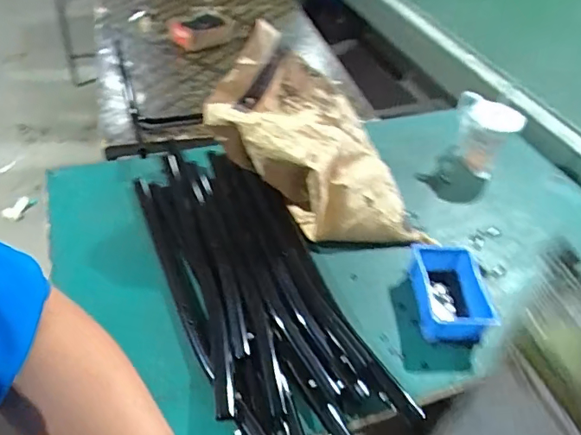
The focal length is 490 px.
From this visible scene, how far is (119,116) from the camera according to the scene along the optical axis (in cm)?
107.4

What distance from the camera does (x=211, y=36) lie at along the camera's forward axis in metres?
1.32

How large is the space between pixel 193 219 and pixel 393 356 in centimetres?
40.0

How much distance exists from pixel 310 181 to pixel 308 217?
11.2cm

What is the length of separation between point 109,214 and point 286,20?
1.33 metres

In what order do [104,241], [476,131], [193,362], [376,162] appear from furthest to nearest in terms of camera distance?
[476,131] > [376,162] > [104,241] > [193,362]

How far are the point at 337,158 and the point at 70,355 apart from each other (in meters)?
0.56

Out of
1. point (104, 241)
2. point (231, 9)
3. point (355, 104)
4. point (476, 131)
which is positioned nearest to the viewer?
point (104, 241)

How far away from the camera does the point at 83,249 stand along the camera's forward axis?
810mm

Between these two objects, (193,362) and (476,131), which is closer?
(193,362)

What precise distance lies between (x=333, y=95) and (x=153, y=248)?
39.9 centimetres

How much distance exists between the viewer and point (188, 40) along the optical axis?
4.332ft

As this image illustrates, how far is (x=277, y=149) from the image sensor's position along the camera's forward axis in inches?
28.98

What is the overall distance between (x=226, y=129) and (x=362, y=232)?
290mm

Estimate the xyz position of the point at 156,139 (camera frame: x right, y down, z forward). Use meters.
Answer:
(-0.278, -0.162, 1.016)

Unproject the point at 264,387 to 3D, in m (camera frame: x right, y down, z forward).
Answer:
(-0.034, 0.219, 0.629)

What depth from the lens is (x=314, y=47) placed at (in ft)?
5.12

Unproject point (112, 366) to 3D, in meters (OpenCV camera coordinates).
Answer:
(-0.127, 0.106, 0.350)

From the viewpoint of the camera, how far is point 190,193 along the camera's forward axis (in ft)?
2.96

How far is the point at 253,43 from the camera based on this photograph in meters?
0.73

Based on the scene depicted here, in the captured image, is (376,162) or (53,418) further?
(376,162)

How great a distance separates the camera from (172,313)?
699mm
